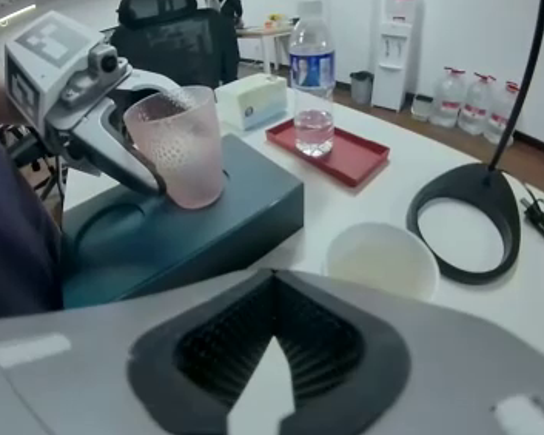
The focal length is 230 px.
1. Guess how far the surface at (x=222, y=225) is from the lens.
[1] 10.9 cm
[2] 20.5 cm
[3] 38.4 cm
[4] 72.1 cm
2
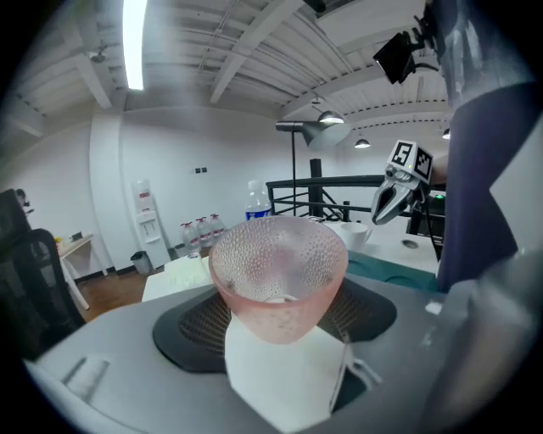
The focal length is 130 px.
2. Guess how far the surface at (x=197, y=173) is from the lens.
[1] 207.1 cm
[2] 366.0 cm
1
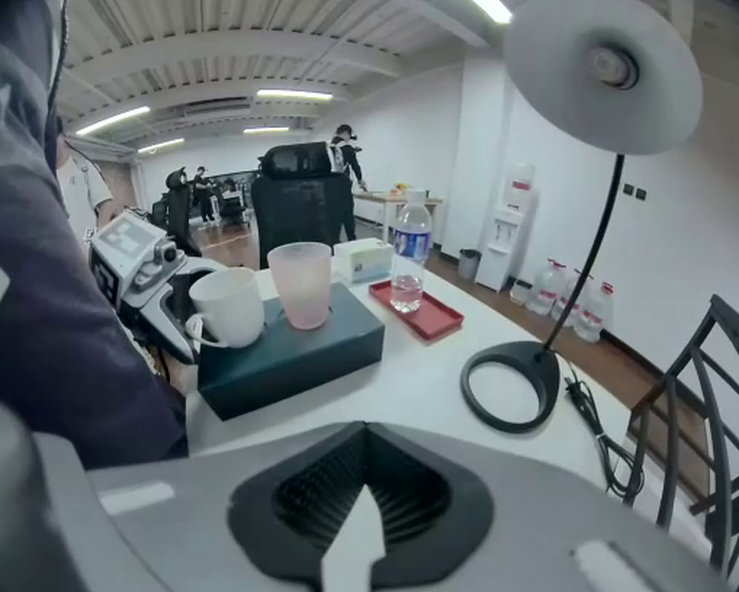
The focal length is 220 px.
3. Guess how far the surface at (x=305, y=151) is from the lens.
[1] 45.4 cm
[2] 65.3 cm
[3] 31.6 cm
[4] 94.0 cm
4
